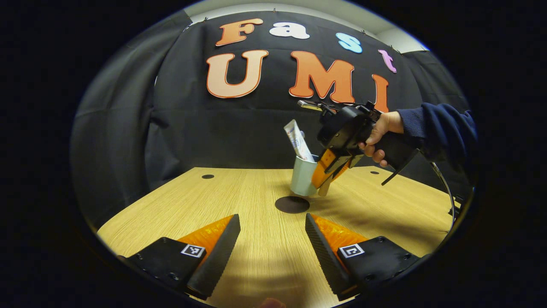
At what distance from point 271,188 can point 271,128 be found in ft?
1.15

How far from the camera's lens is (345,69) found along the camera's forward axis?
576 mm

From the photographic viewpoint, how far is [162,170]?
52.5cm

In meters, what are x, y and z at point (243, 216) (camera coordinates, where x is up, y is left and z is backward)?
(-0.167, 0.073, -0.304)

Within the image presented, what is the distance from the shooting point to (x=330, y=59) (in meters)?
0.55

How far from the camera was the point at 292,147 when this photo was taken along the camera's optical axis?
727mm

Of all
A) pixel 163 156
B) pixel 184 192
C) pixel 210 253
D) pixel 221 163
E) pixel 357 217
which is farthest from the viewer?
pixel 221 163

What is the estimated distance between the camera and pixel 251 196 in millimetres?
419

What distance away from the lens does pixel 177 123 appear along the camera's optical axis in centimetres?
56.4

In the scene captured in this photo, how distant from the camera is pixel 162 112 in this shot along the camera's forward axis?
47.2 centimetres

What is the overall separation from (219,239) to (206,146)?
68.3 cm

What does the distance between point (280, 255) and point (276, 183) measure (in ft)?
1.22

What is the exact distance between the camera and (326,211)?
32.8 cm

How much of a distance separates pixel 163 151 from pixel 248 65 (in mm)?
665

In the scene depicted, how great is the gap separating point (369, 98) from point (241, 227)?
0.99m

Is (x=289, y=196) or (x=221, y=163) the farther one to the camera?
(x=221, y=163)

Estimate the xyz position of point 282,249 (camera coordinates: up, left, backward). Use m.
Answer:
(-0.192, -0.016, -0.196)

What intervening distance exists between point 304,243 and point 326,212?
13.8 centimetres

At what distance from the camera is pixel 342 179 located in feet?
1.91

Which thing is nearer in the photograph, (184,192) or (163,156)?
(184,192)

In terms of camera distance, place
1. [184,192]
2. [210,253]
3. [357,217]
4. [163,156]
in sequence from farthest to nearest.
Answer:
1. [163,156]
2. [184,192]
3. [357,217]
4. [210,253]

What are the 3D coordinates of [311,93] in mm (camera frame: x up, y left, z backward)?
(376, -199, -628)

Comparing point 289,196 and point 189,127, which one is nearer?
point 289,196
